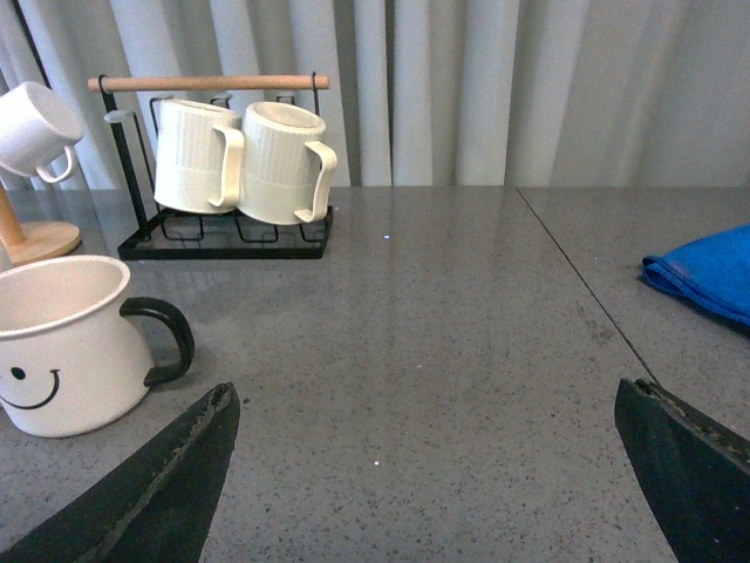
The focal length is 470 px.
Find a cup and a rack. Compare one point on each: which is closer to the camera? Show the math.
Cup: at (76, 363), depth ≈ 26.7 cm
Rack: at (176, 235), depth ≈ 56.1 cm
Comparison: 26.7 < 56.1
Closer: cup
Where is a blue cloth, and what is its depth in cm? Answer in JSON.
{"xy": [707, 270], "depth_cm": 42.7}
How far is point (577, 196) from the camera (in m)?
0.67
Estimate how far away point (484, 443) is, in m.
0.29
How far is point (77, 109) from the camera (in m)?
0.66
